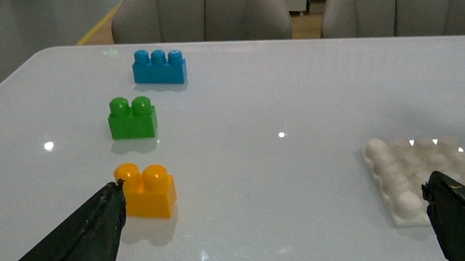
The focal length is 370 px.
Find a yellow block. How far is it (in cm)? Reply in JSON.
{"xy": [145, 191], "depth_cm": 40.4}
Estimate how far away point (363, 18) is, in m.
1.00
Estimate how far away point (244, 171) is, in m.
0.49
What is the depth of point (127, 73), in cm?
76.2
